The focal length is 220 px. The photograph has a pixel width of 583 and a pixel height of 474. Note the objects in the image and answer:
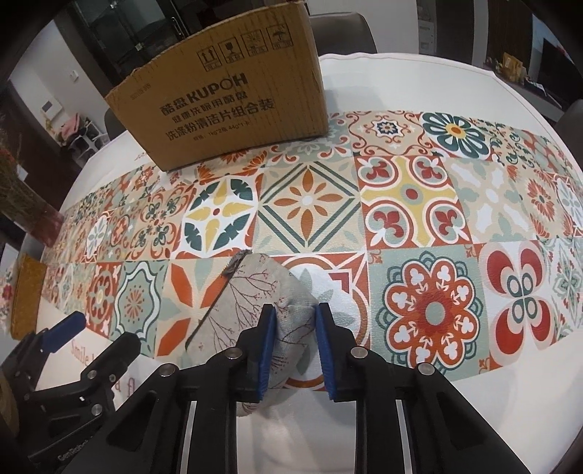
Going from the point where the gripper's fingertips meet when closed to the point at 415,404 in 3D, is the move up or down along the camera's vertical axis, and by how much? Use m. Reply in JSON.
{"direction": "down", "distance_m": 0.017}

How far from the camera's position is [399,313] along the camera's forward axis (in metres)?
0.133

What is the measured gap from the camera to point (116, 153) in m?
0.427

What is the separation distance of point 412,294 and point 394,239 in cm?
4.3

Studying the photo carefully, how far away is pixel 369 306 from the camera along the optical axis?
0.140 meters

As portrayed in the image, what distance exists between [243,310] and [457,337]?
0.147 meters

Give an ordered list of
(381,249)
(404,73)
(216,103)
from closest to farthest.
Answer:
(381,249)
(216,103)
(404,73)

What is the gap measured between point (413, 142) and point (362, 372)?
22.3cm

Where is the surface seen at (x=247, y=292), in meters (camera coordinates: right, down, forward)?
(-0.031, 0.027, 0.144)

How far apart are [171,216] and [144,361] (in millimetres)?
159

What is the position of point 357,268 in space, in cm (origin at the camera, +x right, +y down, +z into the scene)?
(4.4, 1.2, 15.3)

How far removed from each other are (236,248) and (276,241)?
35 millimetres

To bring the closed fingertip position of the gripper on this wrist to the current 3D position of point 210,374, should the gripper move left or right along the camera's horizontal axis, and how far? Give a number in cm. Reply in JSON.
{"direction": "left", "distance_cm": 3.1}

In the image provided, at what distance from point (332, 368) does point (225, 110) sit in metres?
0.231

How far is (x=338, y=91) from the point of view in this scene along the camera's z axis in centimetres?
26.6

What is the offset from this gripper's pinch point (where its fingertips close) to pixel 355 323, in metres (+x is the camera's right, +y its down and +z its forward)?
(0.038, 0.011, 0.009)

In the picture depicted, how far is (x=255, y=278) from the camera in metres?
0.146

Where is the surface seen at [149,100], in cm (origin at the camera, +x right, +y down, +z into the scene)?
(-15.2, -15.8, 15.8)

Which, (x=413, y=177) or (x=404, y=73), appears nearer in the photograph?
(x=413, y=177)

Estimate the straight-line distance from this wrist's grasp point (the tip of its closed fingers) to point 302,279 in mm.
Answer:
35

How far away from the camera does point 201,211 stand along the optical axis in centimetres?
21.6

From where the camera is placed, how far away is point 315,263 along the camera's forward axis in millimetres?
163

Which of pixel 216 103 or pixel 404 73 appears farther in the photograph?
pixel 404 73

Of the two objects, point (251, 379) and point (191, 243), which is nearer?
point (251, 379)

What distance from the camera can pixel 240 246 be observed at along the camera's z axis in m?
0.184

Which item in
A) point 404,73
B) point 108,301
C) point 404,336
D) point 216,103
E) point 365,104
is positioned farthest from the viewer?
point 404,73

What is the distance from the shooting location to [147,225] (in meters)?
0.234
